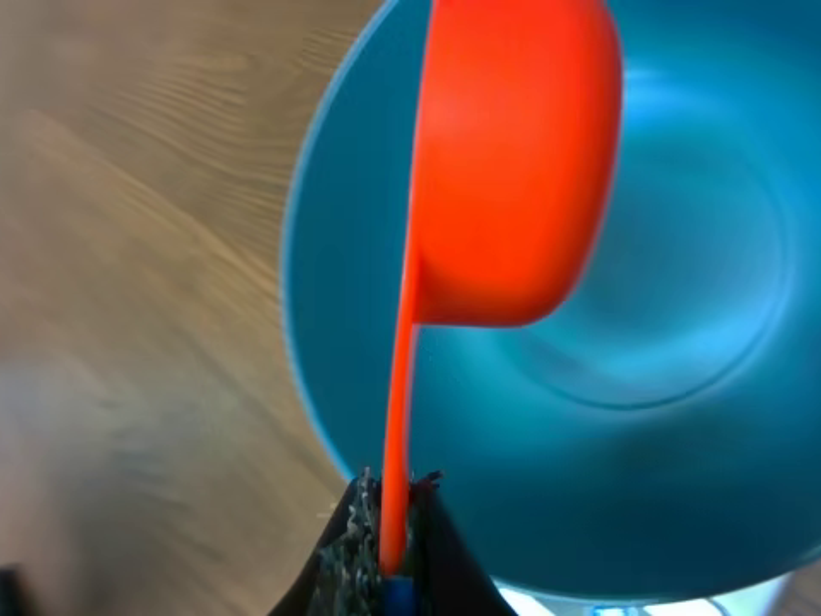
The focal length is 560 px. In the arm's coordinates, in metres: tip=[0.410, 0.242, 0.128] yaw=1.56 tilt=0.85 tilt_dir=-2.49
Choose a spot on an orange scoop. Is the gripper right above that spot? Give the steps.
Orange scoop: pixel (520, 82)
Going straight down, the gripper lands at: (565, 475)
Error right in the picture: about 0.027 m, after correcting for the viewing angle (in raw pixels, the point is left of the landing spot)
Error up in the picture: about 0.066 m
Picture right, in the arm's axes = (cos(yaw), sin(yaw)) = (cos(1.56), sin(1.56)) = (0.011, 1.000)
Picture up, in the arm's axes = (-sin(yaw), cos(yaw)) = (-1.000, 0.011)
Move = error right * picture right + error up * picture up = 0.027 * (0.011, 1.000) + 0.066 * (-1.000, 0.011) = (-0.066, 0.028) m
New position = tip + move = (0.410, 0.242) + (-0.066, 0.028) = (0.344, 0.270) m
Length of the move = sqrt((-0.066)^2 + 0.028^2) = 0.072 m
Lined up (within 0.02 m)? 0.072 >= 0.02, so no
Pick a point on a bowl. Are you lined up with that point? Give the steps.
Bowl: pixel (676, 435)
Going straight down, the gripper lands at: (565, 475)
Error right in the picture: about 0.027 m
Error up in the picture: about 0.011 m
Picture right, in the arm's axes = (cos(yaw), sin(yaw)) = (cos(1.56), sin(1.56)) = (0.011, 1.000)
Picture up, in the arm's axes = (-sin(yaw), cos(yaw)) = (-1.000, 0.011)
Move = error right * picture right + error up * picture up = 0.027 * (0.011, 1.000) + 0.011 * (-1.000, 0.011) = (-0.011, 0.027) m
New position = tip + move = (0.410, 0.242) + (-0.011, 0.027) = (0.399, 0.269) m
Length of the move = sqrt((-0.011)^2 + 0.027^2) = 0.029 m
Lined up (within 0.02 m)? 0.029 >= 0.02, so no
